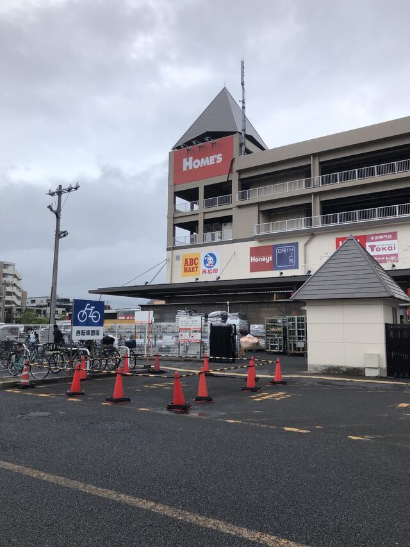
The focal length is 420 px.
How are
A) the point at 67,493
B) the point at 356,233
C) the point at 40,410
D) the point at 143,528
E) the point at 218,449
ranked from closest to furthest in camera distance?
the point at 143,528
the point at 67,493
the point at 218,449
the point at 40,410
the point at 356,233

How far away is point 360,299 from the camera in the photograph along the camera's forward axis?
16.1 meters

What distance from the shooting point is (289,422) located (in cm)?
785

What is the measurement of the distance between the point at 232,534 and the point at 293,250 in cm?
3855

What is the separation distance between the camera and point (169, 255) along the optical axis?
160 feet

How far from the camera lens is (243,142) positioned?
4659cm

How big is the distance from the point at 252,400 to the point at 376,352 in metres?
7.42

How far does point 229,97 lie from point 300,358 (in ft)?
134

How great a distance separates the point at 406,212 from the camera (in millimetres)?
39625

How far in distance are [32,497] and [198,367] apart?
15615mm

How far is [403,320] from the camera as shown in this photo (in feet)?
91.0

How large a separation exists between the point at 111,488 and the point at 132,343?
15.0 metres

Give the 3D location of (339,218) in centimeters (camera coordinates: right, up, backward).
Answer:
(1382, 558, -4275)

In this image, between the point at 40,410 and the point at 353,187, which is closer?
the point at 40,410

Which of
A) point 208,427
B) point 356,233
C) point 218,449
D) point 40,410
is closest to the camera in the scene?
point 218,449

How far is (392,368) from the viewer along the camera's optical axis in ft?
50.4

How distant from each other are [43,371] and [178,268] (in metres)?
33.4

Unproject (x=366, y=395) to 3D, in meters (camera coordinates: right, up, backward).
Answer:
(4.35, -3.28, -11.23)

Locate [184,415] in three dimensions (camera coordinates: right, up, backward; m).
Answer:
(-0.41, -2.89, -8.47)

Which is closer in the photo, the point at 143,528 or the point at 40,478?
the point at 143,528

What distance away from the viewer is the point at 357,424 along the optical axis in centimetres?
765

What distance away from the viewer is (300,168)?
4328 cm

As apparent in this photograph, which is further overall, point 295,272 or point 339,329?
point 295,272
